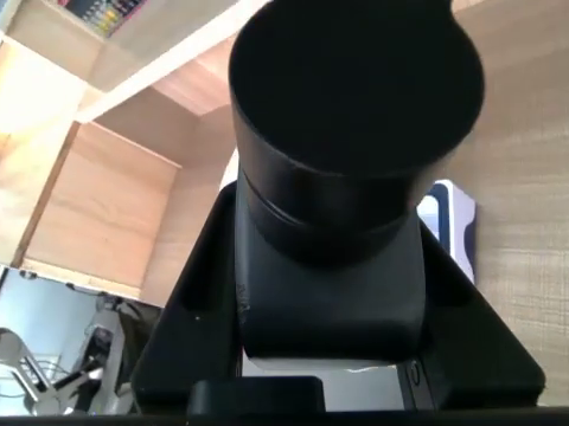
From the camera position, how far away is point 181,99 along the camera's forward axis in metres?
0.919

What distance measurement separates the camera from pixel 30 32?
73.4 cm

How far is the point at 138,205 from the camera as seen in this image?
0.883 metres

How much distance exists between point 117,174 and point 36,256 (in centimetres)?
23.6

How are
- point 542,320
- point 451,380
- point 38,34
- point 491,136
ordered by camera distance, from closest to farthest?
1. point 451,380
2. point 542,320
3. point 491,136
4. point 38,34

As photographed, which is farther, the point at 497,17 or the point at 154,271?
the point at 154,271

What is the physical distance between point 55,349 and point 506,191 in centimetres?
320.2

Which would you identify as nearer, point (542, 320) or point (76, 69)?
point (542, 320)

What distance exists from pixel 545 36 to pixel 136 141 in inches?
30.38

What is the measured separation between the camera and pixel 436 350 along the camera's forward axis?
75 millimetres

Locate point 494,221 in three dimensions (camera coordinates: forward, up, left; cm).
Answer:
(42.3, -1.0, -22.8)

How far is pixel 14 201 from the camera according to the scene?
89.8 cm

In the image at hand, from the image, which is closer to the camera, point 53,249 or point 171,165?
point 53,249

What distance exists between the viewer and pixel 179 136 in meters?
0.951

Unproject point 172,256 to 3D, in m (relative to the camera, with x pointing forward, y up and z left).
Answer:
(0.832, -0.094, 0.244)

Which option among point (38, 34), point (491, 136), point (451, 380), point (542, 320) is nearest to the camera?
point (451, 380)

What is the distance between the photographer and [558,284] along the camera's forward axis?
366mm

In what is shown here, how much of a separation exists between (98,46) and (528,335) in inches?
36.27

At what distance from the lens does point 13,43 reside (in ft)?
2.362

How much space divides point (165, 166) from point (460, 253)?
0.736 metres

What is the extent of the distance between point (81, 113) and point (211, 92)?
27.3 centimetres

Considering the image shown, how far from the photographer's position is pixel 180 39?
1.636ft

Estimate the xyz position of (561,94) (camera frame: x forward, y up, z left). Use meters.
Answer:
(0.423, 0.129, -0.300)
